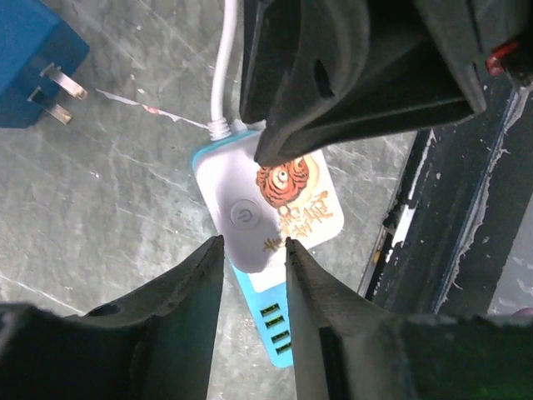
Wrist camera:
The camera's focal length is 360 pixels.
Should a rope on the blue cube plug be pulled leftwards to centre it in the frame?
no
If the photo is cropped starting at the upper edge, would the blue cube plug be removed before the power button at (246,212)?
yes
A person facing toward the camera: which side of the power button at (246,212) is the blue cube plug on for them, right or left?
right
